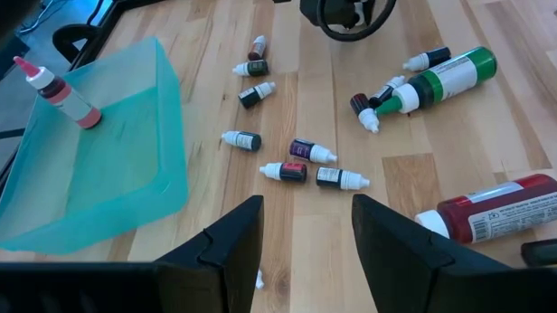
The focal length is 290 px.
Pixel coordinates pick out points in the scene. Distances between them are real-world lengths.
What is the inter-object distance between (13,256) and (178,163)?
0.765ft

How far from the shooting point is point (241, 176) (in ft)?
1.051

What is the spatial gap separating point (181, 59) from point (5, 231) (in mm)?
319

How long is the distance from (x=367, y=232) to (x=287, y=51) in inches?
14.62

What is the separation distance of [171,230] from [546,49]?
438 millimetres

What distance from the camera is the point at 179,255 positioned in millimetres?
63

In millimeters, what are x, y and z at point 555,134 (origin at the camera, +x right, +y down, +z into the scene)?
(245, -20, 252)

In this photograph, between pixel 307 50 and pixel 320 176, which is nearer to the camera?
pixel 320 176

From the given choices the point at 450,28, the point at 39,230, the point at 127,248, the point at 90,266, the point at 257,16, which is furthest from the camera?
the point at 257,16

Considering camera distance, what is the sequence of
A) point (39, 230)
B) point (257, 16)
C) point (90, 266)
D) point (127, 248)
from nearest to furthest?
point (90, 266) → point (39, 230) → point (127, 248) → point (257, 16)

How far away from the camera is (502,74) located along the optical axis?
0.299m

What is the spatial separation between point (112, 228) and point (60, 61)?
2.737 metres

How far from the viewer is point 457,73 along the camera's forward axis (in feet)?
0.913

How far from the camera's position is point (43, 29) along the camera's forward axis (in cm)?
285.1

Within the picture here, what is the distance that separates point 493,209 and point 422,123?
0.116 meters

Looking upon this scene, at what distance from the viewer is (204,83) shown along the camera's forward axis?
16.85 inches

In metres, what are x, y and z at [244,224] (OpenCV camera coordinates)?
(-0.009, 0.018, 0.079)

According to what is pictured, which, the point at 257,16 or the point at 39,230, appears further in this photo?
the point at 257,16

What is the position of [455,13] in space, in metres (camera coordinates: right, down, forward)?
(0.226, -0.183, 0.367)

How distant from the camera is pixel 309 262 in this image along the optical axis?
0.251 metres

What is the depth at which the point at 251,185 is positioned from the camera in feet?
1.017

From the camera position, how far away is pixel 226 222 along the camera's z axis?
81 mm

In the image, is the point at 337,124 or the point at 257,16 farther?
the point at 257,16
